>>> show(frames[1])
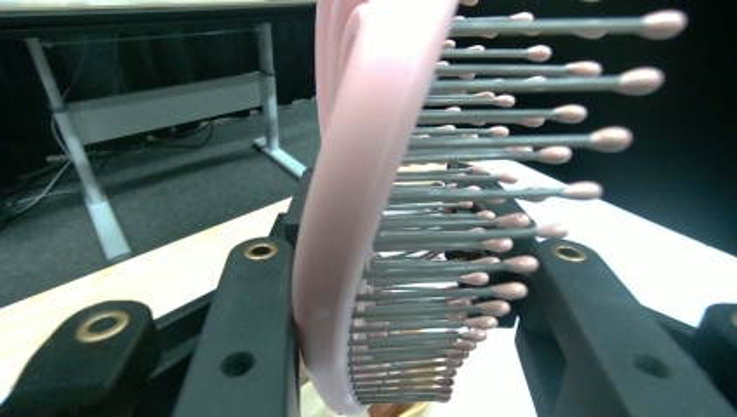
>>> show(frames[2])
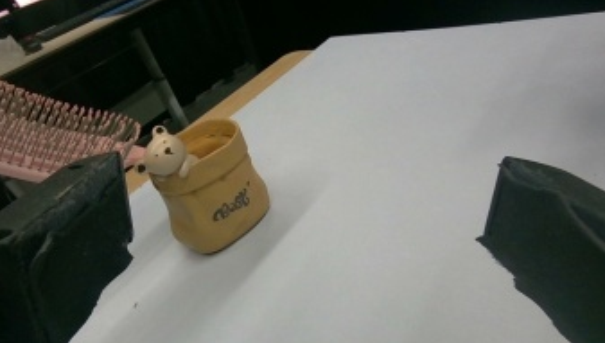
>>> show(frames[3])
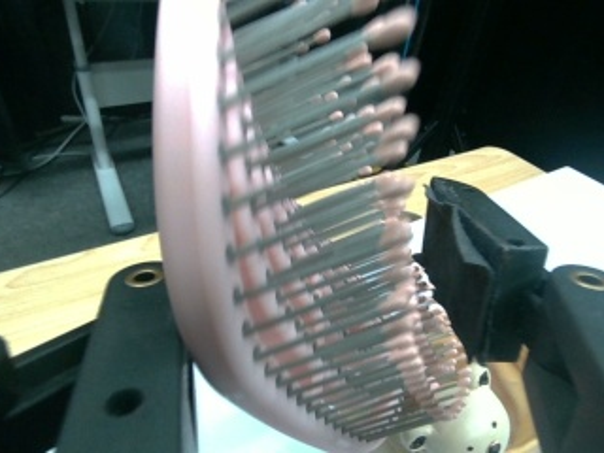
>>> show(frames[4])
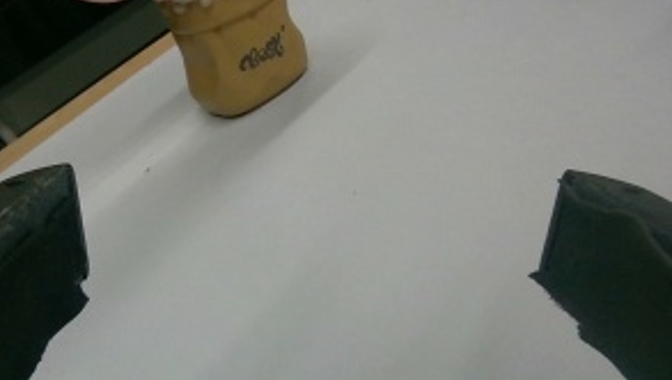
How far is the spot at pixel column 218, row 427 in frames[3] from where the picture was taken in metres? 0.21
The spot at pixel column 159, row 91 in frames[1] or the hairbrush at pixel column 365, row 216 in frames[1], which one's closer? hairbrush at pixel column 365, row 216 in frames[1]
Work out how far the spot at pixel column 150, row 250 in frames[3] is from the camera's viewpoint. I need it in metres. 0.33
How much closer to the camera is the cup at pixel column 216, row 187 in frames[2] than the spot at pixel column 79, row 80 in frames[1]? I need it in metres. 1.08
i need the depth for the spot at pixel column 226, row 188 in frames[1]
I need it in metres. 1.58
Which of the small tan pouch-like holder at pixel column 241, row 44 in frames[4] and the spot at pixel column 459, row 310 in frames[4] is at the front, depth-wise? spot at pixel column 459, row 310 in frames[4]
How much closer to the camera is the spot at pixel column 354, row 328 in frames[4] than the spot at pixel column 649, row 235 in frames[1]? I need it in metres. 0.21
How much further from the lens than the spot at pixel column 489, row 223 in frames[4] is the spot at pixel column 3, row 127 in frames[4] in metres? 1.24
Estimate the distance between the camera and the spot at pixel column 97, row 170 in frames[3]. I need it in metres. 1.49
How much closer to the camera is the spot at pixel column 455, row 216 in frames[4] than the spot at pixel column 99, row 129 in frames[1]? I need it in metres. 1.10
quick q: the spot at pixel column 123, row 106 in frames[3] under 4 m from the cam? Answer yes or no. Yes
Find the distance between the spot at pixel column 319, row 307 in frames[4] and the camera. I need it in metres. 0.20
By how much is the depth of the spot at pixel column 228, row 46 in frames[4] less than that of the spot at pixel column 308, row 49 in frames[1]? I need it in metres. 1.85
